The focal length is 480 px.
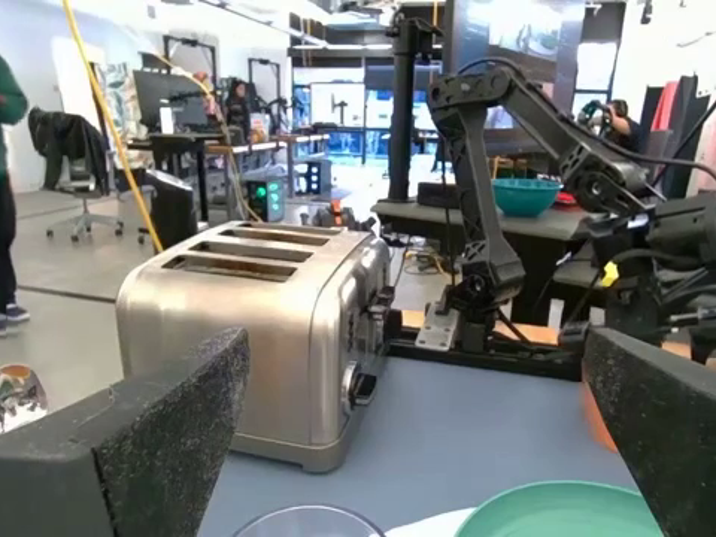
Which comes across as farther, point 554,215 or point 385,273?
point 554,215

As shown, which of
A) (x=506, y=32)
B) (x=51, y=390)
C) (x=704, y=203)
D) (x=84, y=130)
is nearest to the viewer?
(x=704, y=203)

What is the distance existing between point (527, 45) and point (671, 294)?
2.641 feet

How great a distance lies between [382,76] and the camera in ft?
15.529

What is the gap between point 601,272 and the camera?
52.8cm

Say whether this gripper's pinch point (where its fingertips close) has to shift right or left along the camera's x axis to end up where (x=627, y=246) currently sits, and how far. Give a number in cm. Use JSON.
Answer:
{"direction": "right", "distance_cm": 27.5}

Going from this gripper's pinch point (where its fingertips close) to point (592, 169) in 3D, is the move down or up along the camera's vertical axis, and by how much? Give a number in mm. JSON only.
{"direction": "up", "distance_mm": 128}

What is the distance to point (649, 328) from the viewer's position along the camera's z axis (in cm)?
49.2

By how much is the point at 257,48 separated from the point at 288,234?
196.47 inches

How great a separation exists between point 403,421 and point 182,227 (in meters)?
1.161

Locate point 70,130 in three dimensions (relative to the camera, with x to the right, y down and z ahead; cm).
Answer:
(-278.2, -133.8, 479.3)

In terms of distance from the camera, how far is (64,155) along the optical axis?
4.855 meters

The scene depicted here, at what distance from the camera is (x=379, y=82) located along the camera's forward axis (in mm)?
4750

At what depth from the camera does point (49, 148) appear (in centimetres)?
483.1

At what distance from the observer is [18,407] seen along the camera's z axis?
14.12 inches

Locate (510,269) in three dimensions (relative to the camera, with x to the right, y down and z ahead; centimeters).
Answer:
(21.1, 0.1, 65.6)

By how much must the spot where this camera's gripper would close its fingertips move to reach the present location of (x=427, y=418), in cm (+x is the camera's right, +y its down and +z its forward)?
(7.0, 16.3, 47.6)

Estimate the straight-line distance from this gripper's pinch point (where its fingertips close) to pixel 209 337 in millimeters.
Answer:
402

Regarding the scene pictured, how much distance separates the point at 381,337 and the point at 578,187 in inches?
11.92

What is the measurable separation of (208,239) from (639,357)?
0.557 meters

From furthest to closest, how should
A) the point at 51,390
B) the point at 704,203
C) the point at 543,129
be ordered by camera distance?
the point at 51,390 → the point at 543,129 → the point at 704,203

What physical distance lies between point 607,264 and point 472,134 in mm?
248

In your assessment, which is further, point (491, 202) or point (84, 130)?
point (84, 130)

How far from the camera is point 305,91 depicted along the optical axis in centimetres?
495.2

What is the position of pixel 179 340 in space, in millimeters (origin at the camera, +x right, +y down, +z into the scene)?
(-176, 72, 486)

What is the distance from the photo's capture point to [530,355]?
69.7 cm
